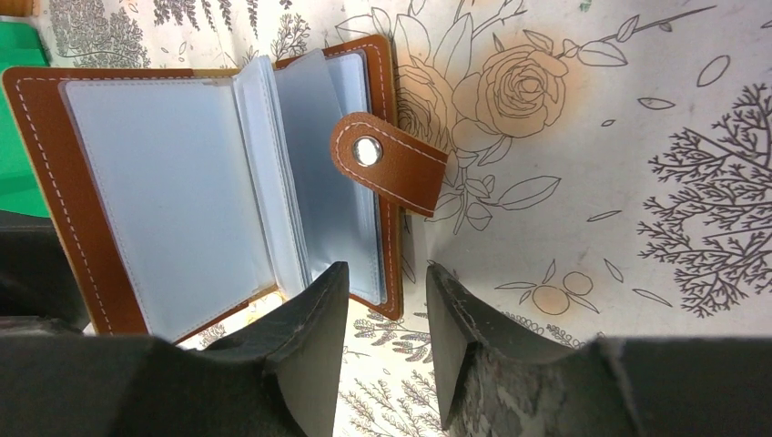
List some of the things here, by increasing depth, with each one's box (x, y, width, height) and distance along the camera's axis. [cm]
1. brown leather wallet: [3, 36, 444, 304], 12.6 cm
2. black plastic object: [0, 211, 89, 119], 15.8 cm
3. green plastic object: [0, 22, 48, 195], 28.7 cm

